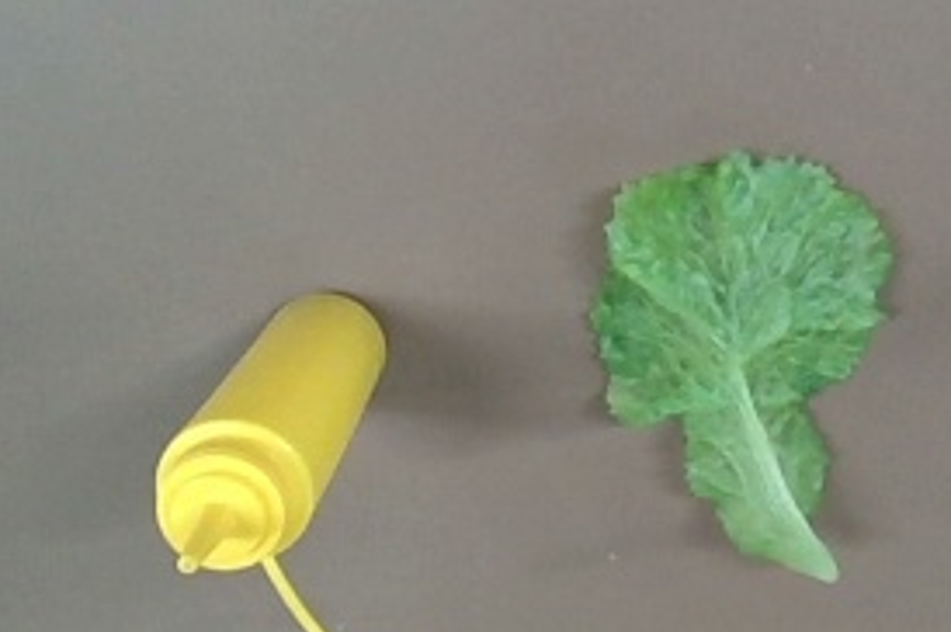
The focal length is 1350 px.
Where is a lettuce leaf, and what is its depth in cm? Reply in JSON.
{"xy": [744, 331], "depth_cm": 51.4}
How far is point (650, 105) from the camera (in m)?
0.51
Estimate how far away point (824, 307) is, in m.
0.52
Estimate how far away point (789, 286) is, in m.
0.52
